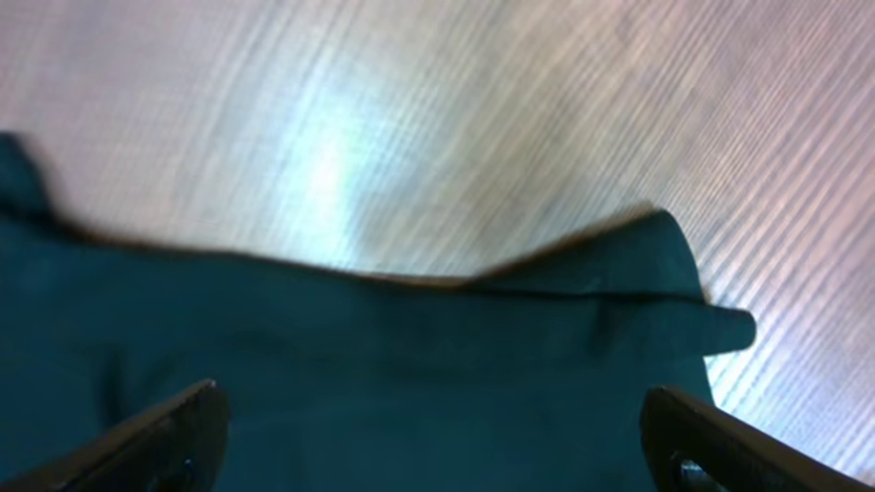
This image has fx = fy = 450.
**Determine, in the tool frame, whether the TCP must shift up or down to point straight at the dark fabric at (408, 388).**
Down

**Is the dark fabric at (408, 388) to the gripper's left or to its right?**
Left

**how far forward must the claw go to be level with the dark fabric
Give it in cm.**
13.7 cm

